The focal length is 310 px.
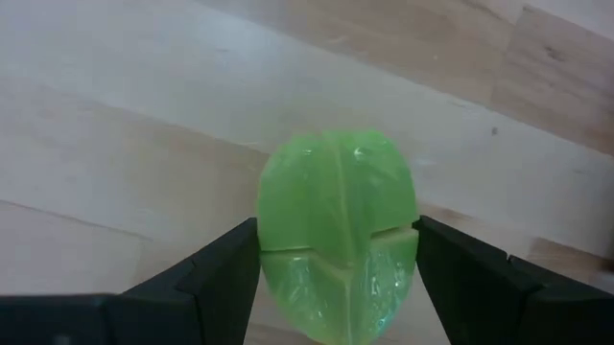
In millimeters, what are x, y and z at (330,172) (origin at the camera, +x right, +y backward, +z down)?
(7, -97, -1)

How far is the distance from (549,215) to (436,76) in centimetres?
8.1

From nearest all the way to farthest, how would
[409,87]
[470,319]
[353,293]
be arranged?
[470,319]
[353,293]
[409,87]

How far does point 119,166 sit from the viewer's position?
0.369 ft

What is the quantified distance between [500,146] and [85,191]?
0.163 m

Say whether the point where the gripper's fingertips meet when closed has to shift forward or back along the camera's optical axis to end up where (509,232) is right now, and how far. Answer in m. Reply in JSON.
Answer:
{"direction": "forward", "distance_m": 0.026}

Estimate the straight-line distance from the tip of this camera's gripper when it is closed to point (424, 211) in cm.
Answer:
4.3

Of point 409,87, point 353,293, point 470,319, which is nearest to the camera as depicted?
point 470,319

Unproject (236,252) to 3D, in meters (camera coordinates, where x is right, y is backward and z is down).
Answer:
(-0.018, -0.078, 0.020)

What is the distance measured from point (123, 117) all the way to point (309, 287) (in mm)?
88

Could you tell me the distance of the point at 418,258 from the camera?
0.330 feet

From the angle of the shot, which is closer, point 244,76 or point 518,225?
point 244,76

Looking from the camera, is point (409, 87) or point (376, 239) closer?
point (376, 239)

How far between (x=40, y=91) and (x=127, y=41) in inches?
1.34

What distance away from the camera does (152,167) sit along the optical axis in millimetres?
114

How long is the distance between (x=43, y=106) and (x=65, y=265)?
5.8cm

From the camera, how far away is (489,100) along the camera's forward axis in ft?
0.414

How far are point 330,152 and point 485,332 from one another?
0.061 metres

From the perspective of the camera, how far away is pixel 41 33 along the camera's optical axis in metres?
0.104

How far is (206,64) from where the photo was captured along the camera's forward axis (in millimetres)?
112

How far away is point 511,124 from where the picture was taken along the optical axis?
12.9 cm

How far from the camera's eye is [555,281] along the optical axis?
0.061m

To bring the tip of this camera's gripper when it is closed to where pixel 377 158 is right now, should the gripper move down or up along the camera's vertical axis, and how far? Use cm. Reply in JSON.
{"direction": "up", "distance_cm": 2.4}

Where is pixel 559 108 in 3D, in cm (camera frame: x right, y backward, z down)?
(10.6, -13.0, -2.8)

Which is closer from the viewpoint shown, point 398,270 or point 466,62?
point 398,270

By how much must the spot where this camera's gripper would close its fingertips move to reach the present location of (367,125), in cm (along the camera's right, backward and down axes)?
(1.3, -1.2, -3.8)

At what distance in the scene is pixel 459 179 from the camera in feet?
0.423
